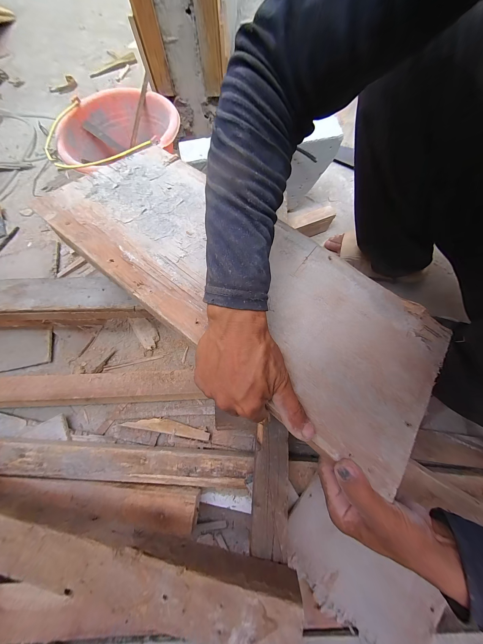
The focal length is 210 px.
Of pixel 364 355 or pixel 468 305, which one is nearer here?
pixel 364 355

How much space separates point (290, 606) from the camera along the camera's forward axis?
226mm

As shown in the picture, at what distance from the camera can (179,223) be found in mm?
333

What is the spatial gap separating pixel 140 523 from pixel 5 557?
0.542 feet

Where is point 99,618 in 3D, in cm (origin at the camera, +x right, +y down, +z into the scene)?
(-20.8, 43.4, 31.2)

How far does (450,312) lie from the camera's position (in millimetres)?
552

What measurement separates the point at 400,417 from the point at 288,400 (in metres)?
0.142

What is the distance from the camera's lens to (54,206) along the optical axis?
318 mm

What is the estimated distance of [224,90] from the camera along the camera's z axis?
0.182m

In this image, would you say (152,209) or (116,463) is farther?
(116,463)

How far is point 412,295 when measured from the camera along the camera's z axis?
59.8 cm

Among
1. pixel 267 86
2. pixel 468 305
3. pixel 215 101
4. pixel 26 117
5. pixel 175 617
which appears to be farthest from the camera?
pixel 26 117

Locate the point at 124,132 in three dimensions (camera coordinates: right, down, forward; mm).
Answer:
(-340, -550, 620)

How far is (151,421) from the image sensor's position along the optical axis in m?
0.468

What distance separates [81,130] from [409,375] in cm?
89.4

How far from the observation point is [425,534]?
0.202 m

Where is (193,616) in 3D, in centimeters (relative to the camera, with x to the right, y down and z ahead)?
(-5.0, 31.0, 22.4)

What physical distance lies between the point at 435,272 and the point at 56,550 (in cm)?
94.9

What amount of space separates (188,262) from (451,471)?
0.633m

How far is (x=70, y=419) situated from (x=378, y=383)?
2.045 feet

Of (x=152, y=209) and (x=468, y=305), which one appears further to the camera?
(x=468, y=305)

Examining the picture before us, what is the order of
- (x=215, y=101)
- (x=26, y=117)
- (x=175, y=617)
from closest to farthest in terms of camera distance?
(x=175, y=617), (x=215, y=101), (x=26, y=117)

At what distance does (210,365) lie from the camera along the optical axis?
0.221 m
